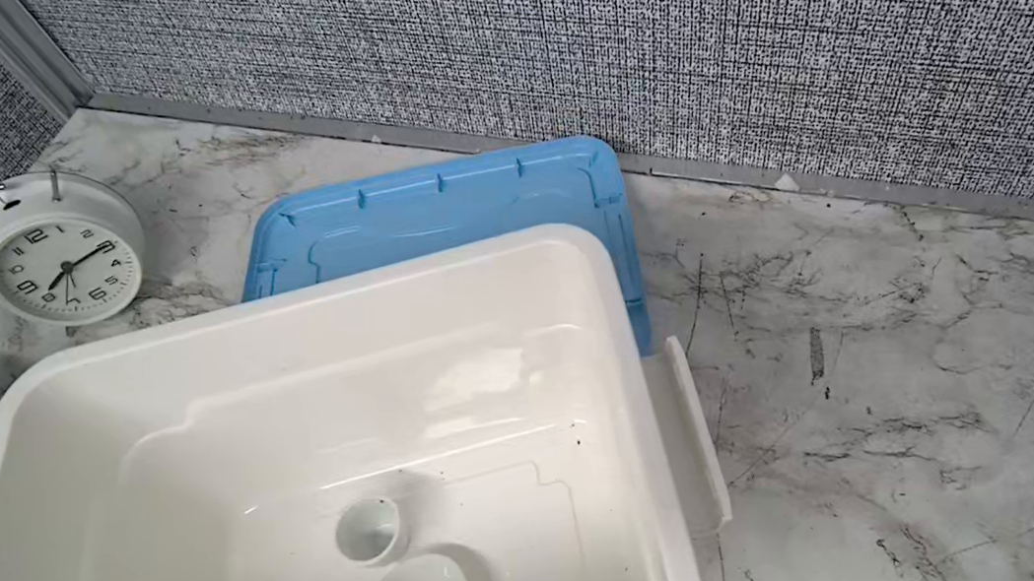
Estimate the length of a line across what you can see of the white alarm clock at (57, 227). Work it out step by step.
Real size ≈ 11.9 cm
Edges: (42, 320), (66, 173)
Size in the image = √((66 - 42)² + (320 - 173)²) = 149 px
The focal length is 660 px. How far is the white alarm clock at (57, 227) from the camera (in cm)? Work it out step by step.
Distance = focal length · real size / size in the image = 660 · 11.9 / 149 = 52.7 cm
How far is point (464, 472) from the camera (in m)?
0.49
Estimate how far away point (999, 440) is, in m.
0.45
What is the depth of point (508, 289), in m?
0.38
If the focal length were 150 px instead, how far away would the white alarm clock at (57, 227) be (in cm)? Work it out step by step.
Distance = focal length · real size / size in the image = 150 · 11.9 / 149 = 12.0 cm
